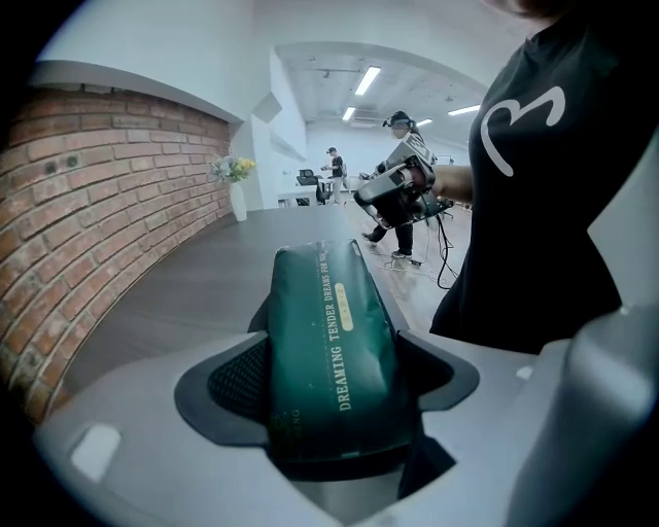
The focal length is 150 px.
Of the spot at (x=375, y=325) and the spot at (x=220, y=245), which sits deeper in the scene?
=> the spot at (x=220, y=245)
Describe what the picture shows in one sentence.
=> A gripper holds a green packet with printed lettering near a dark tabletop beside a brick wall, while a person in a black shirt stands at the right and others are in the bright room behind.
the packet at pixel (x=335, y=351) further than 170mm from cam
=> nope
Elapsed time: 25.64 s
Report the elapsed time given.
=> 25.64 s
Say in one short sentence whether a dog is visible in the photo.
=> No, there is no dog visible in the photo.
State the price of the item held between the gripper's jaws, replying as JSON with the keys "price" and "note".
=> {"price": null, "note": "The price can't be told from the photo."}
